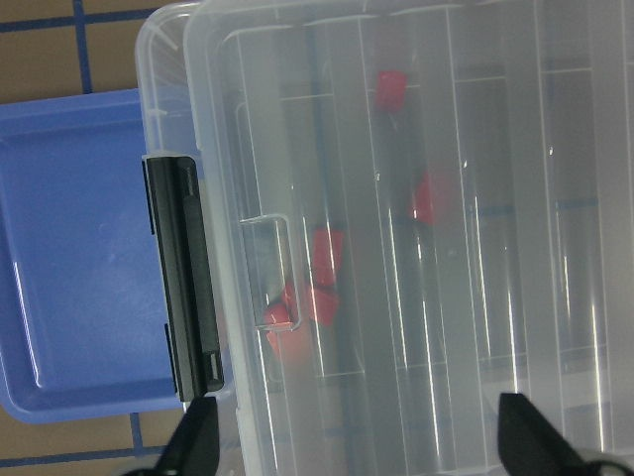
Check whether the blue tray at (x=84, y=354) sits less than 30 inches away from the jaw tips. (yes/no)
yes
